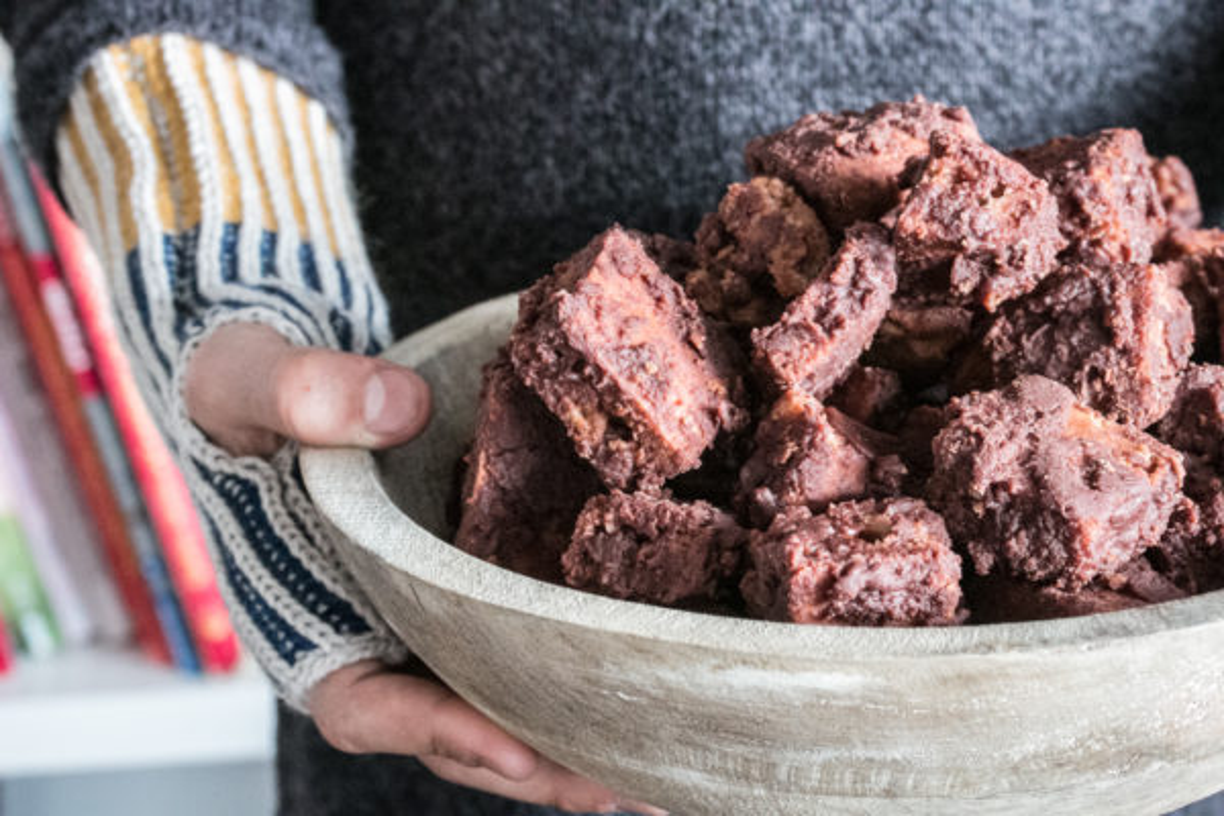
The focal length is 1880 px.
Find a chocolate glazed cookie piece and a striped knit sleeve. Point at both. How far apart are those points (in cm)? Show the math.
Chocolate glazed cookie piece: pixel (627, 364), depth ≈ 40.5 cm
Striped knit sleeve: pixel (211, 262), depth ≈ 51.3 cm
Gap in the image plane ≈ 11.7 cm
Depth gap = 51.3 - 40.5 = 10.8 cm
Distance = sqrt(gap in the image plane^2 + depth gap^2) = sqrt(11.7^2 + 10.8^2) = 15.9 cm
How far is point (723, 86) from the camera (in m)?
0.543
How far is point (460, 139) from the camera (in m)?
0.578
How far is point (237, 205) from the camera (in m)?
0.535
